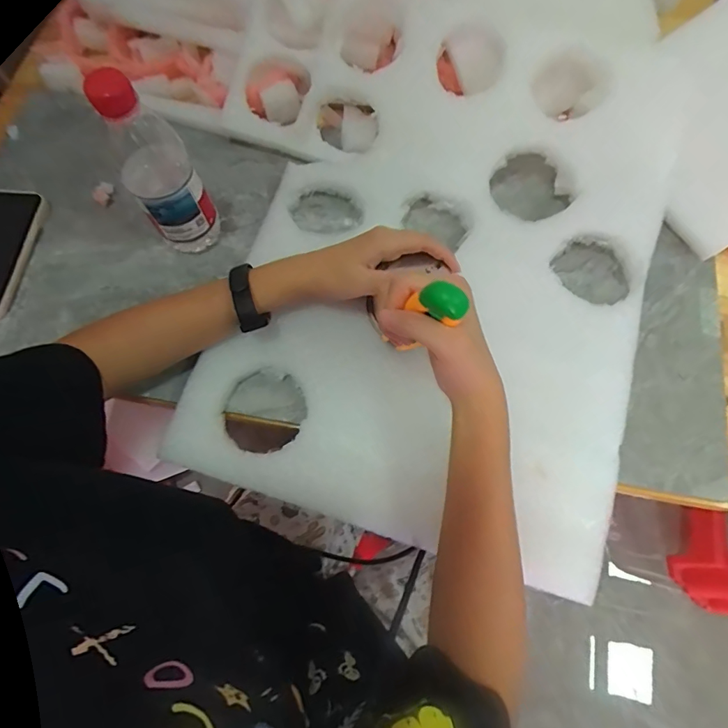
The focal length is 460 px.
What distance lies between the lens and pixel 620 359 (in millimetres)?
416

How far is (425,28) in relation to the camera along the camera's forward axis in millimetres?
491

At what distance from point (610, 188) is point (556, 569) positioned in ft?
1.163

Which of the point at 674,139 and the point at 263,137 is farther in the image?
the point at 263,137

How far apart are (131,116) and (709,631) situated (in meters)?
1.314

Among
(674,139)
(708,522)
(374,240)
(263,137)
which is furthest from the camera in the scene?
(708,522)

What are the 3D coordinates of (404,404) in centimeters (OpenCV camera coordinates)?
(3.4, 3.5, 39.7)

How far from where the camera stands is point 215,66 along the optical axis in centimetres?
53.2

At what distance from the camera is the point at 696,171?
1.471ft

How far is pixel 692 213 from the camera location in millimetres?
445

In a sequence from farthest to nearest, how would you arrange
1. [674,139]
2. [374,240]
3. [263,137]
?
[263,137] → [674,139] → [374,240]

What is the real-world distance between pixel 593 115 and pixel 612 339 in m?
0.226

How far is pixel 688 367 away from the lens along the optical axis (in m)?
0.434

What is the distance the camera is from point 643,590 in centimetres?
100.9

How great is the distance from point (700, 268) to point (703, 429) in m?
0.170

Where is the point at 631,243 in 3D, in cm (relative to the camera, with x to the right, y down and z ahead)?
(25.7, -11.5, 44.5)

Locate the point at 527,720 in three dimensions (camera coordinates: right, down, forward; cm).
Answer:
(33.4, 72.9, 94.5)

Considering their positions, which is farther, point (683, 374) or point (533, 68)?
point (533, 68)

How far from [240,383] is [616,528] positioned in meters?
0.974

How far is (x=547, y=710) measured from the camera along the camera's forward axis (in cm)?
94.5

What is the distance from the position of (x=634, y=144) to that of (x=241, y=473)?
0.482 meters

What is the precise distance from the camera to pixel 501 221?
18.17 inches

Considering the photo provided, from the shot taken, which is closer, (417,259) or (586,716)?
(417,259)
